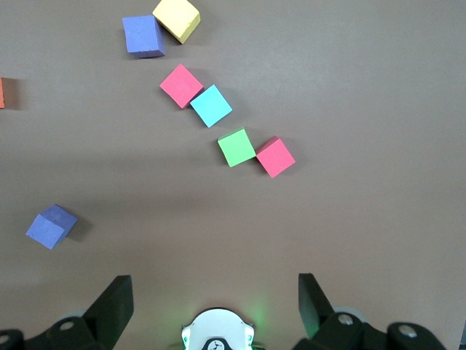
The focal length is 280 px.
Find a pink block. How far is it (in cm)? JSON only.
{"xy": [275, 158], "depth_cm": 58.0}
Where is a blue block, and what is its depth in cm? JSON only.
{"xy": [143, 33], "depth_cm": 51.3}
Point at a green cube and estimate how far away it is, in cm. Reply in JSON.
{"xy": [235, 145], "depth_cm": 56.8}
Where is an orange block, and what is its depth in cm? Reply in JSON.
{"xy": [2, 102], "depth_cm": 57.9}
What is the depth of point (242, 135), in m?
0.564
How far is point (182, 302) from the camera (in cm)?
72.3
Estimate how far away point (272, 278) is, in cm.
71.1
